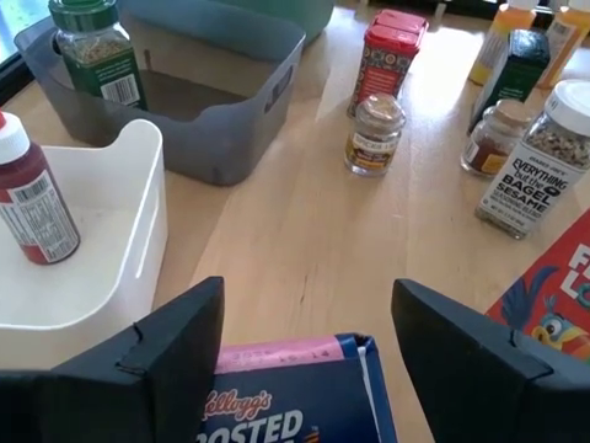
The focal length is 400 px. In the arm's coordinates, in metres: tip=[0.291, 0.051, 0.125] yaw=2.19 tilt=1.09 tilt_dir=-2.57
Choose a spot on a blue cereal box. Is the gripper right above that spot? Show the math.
Blue cereal box: at (291, 394)
Going straight down, the gripper lands at: (271, 433)
Error right in the picture ≈ -0.004 m
Error up in the picture ≈ -0.024 m, after correcting for the viewing angle (in raw pixels, the point is above the landing spot)
Picture right, in the arm's axes = (cos(yaw), sin(yaw)) = (cos(2.19), sin(2.19)) = (-0.580, 0.814)
Picture up, in the arm's axes = (-sin(yaw), cos(yaw)) = (-0.814, -0.580)
Move = error right · picture right + error up · picture up = -0.004 · (-0.580, 0.814) + (-0.024) · (-0.814, -0.580) = (0.022, 0.011) m
Target = tip + move = (0.291, 0.051) + (0.022, 0.011) = (0.313, 0.062) m
Length of the move = √(0.022² + 0.011²) = 0.025 m
Lined up (within 0.02 m)? 0.025 ≥ 0.02, so no
